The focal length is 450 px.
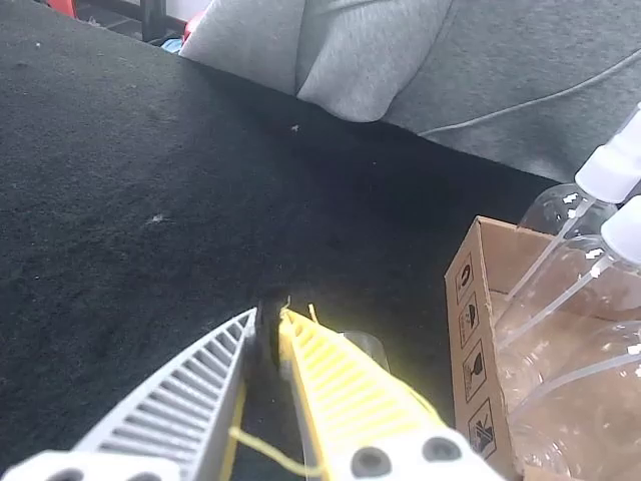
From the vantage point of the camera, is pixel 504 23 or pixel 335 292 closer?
pixel 335 292

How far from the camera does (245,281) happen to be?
27.5 centimetres

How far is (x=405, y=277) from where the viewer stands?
1.000ft

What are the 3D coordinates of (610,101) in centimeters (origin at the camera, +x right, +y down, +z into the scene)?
(23.8, -10.6, 36.1)

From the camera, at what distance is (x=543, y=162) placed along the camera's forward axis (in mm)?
426

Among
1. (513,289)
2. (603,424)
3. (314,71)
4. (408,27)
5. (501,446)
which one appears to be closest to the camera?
(501,446)

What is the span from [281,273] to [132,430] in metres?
0.202

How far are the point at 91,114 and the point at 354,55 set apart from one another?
218 mm

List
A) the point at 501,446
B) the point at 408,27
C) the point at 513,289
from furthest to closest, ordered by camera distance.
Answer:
the point at 408,27, the point at 513,289, the point at 501,446

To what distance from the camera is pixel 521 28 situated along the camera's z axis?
1.101ft

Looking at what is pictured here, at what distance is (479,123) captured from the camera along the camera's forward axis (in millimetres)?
417

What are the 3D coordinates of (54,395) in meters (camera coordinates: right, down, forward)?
(-0.115, 0.072, 0.205)

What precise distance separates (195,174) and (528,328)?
245 millimetres

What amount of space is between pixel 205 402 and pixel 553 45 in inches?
14.33

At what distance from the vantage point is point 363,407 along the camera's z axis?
92 millimetres

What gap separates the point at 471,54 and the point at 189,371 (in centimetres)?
35.2

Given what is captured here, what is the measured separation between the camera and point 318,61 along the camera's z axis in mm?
406

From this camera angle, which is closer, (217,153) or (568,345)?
(568,345)

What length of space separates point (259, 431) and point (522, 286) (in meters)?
0.178

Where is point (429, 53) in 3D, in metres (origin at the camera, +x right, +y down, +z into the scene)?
(0.098, -0.150, 0.375)

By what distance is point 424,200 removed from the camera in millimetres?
374

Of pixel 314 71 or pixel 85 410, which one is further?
pixel 314 71

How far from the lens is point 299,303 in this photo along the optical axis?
0.888ft
